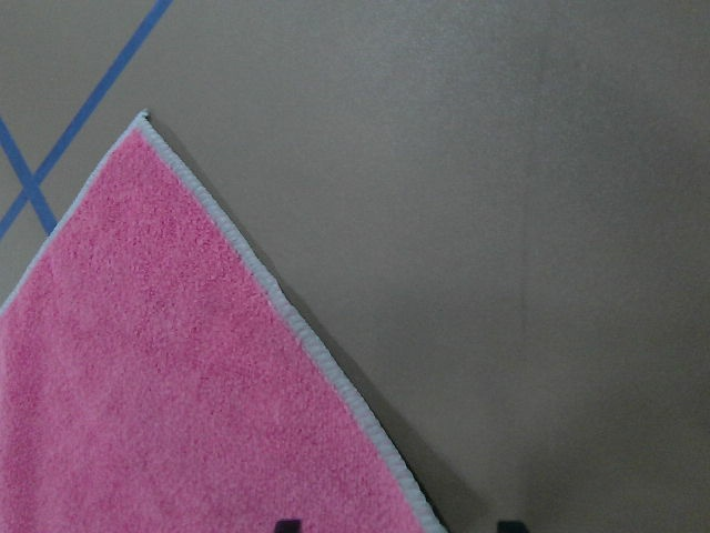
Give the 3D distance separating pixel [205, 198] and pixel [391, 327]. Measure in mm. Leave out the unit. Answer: 108
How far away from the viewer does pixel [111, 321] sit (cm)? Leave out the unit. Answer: 24.7
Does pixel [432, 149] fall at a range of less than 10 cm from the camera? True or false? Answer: false
